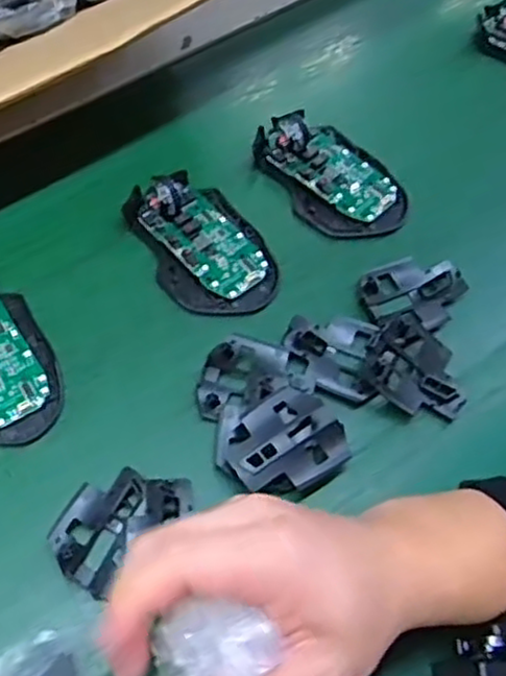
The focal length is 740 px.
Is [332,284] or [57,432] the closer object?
[57,432]

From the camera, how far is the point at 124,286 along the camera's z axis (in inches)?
18.73

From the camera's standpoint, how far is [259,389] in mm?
430

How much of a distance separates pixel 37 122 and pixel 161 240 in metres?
0.148

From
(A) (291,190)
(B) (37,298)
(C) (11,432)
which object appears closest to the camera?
(C) (11,432)

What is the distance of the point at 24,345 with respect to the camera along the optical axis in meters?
0.435

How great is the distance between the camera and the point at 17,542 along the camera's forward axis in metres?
0.390

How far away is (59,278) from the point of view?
18.54 inches

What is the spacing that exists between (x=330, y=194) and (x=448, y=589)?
0.938 feet

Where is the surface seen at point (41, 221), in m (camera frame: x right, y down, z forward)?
(-0.146, -0.080, 0.497)

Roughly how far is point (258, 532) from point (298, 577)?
0.076 ft

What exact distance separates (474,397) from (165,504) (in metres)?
0.194

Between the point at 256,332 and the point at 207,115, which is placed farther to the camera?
the point at 207,115

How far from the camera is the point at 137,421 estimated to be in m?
0.431

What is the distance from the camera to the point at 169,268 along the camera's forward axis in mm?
479

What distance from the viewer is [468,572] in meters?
0.315

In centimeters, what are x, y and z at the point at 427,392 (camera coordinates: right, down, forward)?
(10.1, 3.2, 44.4)

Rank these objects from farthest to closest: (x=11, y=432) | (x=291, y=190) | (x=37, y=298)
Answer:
(x=291, y=190) → (x=37, y=298) → (x=11, y=432)

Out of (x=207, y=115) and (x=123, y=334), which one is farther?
(x=207, y=115)

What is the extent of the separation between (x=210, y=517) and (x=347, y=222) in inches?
10.74

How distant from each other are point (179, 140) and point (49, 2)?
130mm

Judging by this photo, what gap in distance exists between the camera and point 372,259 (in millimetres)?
499

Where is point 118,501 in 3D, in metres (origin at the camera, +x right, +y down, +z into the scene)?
(-0.073, 0.089, 0.394)
